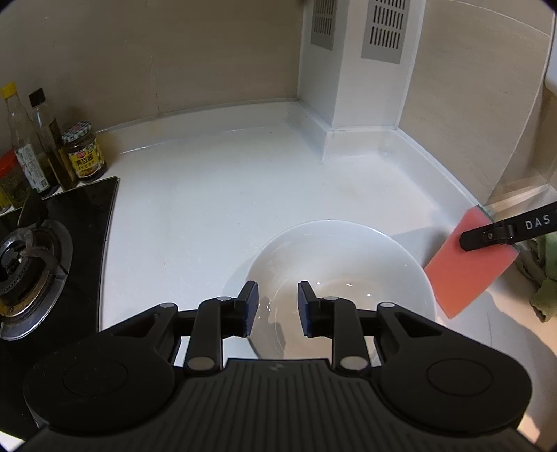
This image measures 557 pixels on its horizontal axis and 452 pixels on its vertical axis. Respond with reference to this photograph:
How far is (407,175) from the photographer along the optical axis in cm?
40.4

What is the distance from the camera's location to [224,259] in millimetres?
285

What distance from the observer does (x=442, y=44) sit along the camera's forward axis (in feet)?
0.840

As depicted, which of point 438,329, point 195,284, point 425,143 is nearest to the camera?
point 438,329

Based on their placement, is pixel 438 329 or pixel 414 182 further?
pixel 414 182

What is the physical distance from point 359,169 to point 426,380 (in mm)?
408

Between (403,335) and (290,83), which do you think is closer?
(403,335)

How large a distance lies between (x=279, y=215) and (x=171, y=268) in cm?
14.9

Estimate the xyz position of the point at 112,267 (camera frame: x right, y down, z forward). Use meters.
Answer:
(-0.201, 0.049, 0.264)

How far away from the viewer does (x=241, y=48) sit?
1.219ft

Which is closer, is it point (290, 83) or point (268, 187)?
point (268, 187)

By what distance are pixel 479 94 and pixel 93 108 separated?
614 mm

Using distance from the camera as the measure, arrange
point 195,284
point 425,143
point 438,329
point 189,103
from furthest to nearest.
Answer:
1. point 189,103
2. point 425,143
3. point 195,284
4. point 438,329

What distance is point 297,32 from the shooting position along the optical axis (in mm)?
368

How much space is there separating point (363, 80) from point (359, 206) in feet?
0.617

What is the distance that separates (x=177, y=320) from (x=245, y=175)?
32.5 centimetres

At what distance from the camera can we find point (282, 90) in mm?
451

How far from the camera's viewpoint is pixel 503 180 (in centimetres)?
23.1

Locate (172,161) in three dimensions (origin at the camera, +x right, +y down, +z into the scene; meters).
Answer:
(-0.188, -0.112, 0.415)

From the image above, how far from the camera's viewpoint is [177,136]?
451mm

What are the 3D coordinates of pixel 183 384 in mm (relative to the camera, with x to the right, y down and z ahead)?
(-23, 37, 51)

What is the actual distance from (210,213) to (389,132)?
12.63 inches

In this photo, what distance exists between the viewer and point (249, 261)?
0.285 m
